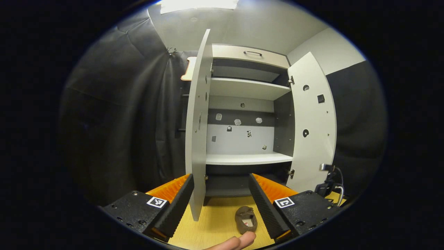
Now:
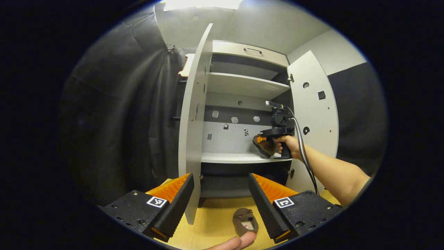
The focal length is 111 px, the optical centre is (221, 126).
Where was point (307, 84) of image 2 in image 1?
[307, 86]
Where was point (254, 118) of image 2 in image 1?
[256, 119]
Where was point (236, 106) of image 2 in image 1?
[238, 108]
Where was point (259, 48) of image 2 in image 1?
[259, 50]
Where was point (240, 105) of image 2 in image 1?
[242, 107]
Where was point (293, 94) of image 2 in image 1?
[293, 96]
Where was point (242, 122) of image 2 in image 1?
[245, 124]
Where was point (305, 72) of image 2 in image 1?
[305, 75]
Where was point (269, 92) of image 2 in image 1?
[271, 94]
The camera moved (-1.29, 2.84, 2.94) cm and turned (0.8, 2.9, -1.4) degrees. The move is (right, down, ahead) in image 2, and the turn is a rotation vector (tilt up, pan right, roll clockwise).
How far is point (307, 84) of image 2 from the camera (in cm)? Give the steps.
Match in image 1: (307, 86)
Lens distortion: too large to triangulate
Depth by eye: about 35.3 cm
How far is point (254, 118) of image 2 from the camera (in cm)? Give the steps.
Match in image 1: (256, 119)
Lens distortion: small
Corrected for the turn = (256, 119) rotated by (-0.8, -2.9, 1.4) degrees = (250, 121)
Disparity in x = 250 - 254 = -4 px, too small to triangulate
Depth by eye: about 72.7 cm
